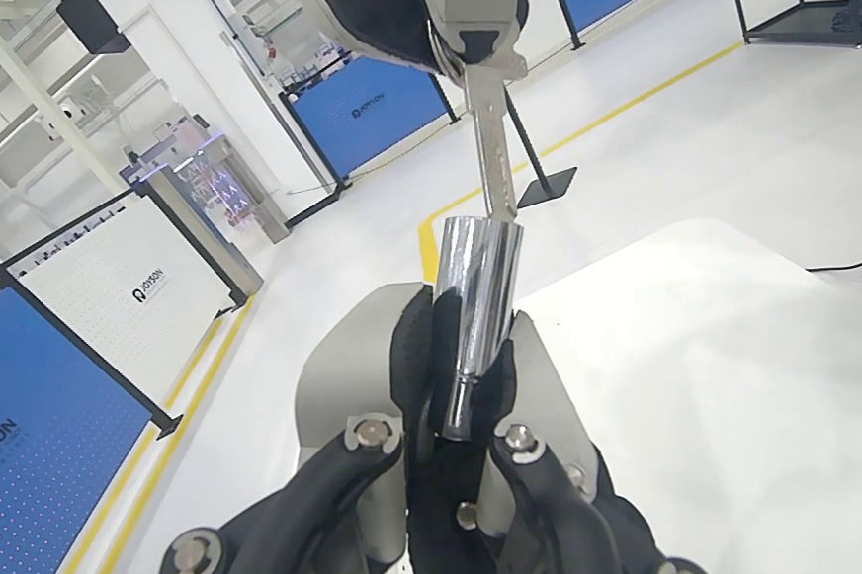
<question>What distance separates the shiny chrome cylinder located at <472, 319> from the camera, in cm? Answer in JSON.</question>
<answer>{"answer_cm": 10.9}</answer>
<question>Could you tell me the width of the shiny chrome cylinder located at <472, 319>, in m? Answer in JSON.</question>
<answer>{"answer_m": 0.018}</answer>
